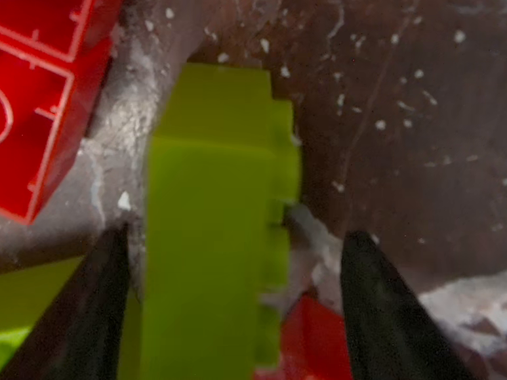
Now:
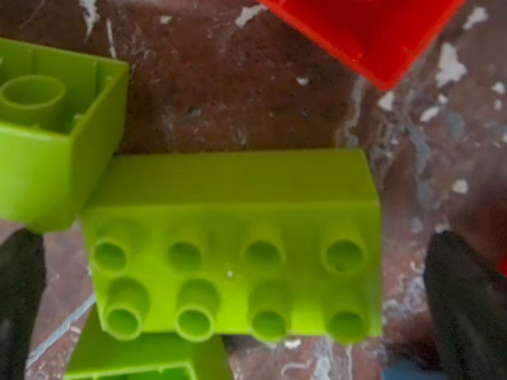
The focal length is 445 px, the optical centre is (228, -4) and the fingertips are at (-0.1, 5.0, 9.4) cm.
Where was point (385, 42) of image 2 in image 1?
[21, 181]
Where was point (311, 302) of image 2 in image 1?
out of view
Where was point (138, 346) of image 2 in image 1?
out of view
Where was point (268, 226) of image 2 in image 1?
out of view
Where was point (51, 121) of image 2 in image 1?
out of view
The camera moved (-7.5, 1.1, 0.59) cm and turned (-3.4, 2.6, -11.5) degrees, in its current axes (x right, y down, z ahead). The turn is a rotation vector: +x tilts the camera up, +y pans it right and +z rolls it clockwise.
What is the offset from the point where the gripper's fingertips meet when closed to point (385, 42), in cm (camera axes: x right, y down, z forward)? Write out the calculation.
Same point in image 1: (21, 181)
Lens distortion: small
Without the rotation = (21, 181) rotated by (3.4, -2.6, 11.5) degrees = (-30, 108)
Shift in x = -30 - 385 = -415 px
Pixels from centre = -30 - 228 = -258 px
Depth = (focal length * move right - pixels from centre * move ahead) / shift = (445 * (-7.5) - (-258) * 0.59) / (-415) = (-3337.5 - (-152.22)) / (-415) = -3185.28 / (-415) = 7.7 cm
Right of the camera = (x - centre x) * depth / focal length = (385 - 228) * 7.7 / 445 = 2.7 cm
Down from the camera = (y - centre y) * depth / focal length = (42 - (-4)) * 7.7 / 445 = 0.8 cm
Offset = (right, down, depth) - fingertips = (2.7, 0.8, 7.7) - (-0.1, 5.0, 9.4) = (2.8, -4.2, -1.7) cm
Would the fingertips close on that exact spot? no
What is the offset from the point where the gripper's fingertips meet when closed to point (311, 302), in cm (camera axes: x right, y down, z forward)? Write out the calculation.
Same point in image 1: out of view, so can't triangulate
Depth by eye: about 9.4 cm
Right of the camera: about 1.8 cm
Down from the camera: about 6.1 cm
Offset = (right, down, depth) - fingertips = (1.8, 6.1, 9.4) - (-0.1, 5.0, 9.4) = (1.9, 1.1, 0.0) cm
Would the fingertips close on that exact spot? yes
